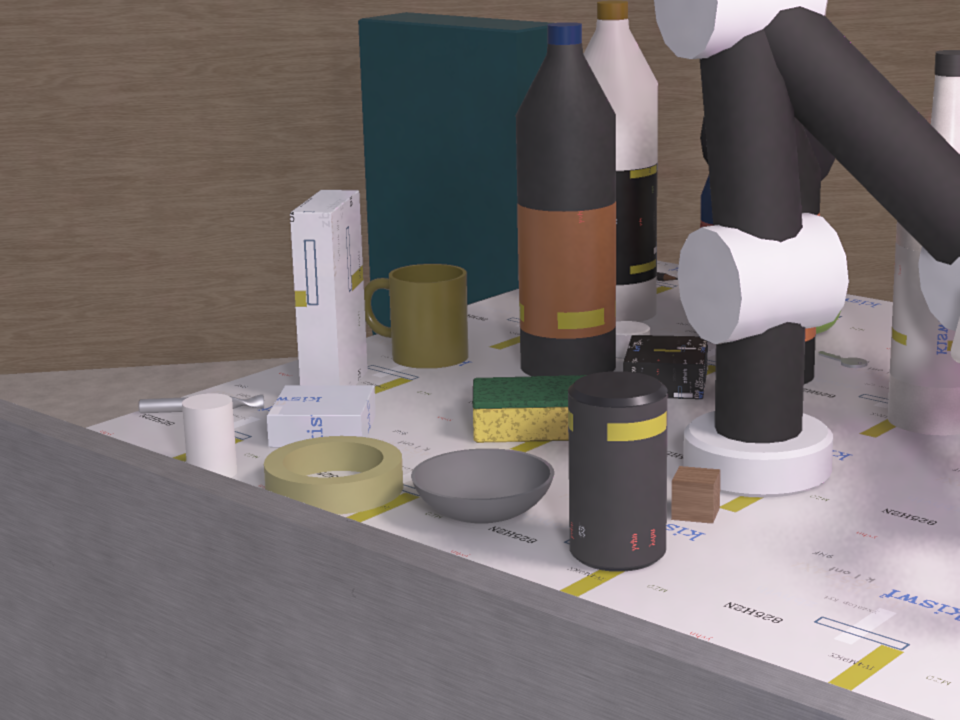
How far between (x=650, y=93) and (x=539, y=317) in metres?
0.276

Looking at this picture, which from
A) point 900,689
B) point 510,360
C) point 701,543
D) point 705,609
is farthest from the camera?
point 510,360

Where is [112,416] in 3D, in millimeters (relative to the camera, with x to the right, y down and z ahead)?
(-919, 141, 4330)

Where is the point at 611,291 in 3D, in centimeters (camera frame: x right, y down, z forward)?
(11.8, -6.1, 154.9)

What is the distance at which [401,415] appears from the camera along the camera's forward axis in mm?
1473

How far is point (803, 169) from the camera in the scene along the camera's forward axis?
1466 mm

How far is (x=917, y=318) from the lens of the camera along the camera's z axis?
1.374 m

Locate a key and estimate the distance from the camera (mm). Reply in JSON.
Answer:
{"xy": [846, 361], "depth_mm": 1576}

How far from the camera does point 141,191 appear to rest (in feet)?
15.052

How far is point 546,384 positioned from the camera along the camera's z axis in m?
1.431

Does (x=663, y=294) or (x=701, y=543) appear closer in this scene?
(x=701, y=543)

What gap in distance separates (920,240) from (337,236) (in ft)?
1.613

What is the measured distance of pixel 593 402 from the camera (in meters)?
1.124

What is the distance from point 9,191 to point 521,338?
128.41 inches

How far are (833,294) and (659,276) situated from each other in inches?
24.22

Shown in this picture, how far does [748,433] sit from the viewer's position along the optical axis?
128.4 cm

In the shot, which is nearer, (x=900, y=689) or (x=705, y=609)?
(x=900, y=689)

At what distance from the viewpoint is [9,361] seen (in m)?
4.680

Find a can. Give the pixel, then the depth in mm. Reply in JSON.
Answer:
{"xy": [617, 470], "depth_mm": 1131}
